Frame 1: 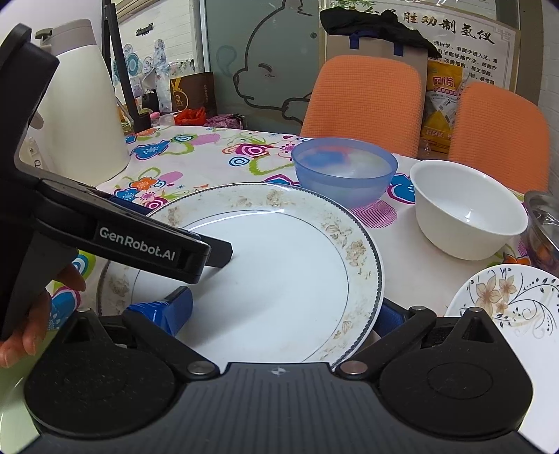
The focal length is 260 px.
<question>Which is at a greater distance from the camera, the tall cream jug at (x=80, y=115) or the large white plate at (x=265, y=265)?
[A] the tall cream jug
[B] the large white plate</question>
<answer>[A]</answer>
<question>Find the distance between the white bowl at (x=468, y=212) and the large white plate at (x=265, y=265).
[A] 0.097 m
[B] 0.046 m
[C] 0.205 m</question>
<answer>[C]</answer>
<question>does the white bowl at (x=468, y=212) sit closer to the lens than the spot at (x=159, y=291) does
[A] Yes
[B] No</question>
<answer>[B]</answer>
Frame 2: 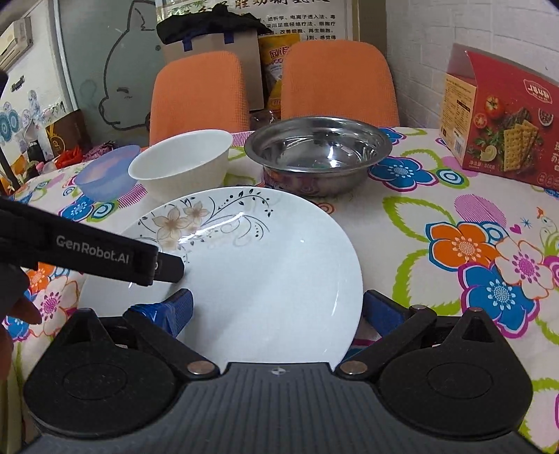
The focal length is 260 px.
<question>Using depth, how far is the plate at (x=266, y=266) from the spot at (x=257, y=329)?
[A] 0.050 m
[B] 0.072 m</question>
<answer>[A]</answer>
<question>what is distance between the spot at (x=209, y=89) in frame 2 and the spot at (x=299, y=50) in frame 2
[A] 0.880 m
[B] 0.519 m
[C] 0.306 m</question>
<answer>[C]</answer>
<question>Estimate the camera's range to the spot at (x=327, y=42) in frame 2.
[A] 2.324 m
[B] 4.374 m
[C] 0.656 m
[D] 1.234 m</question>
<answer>[C]</answer>
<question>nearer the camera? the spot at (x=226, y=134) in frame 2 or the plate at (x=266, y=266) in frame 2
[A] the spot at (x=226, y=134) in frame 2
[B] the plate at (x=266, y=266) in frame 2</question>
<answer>[B]</answer>
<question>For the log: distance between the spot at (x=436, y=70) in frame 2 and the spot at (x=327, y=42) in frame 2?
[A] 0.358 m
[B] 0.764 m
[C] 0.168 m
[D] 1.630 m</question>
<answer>[A]</answer>
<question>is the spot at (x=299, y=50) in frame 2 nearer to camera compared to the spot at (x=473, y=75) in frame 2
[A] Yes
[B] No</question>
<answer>[B]</answer>
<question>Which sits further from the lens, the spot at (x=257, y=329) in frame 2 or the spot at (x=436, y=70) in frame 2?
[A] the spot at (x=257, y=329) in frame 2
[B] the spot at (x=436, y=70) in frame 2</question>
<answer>[B]</answer>
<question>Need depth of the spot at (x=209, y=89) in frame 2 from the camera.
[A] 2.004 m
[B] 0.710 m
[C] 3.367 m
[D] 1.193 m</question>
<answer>[B]</answer>
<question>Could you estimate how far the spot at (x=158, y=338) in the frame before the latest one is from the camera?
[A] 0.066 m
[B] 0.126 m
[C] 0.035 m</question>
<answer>[A]</answer>
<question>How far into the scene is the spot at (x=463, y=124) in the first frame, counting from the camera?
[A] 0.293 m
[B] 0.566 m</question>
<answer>[B]</answer>
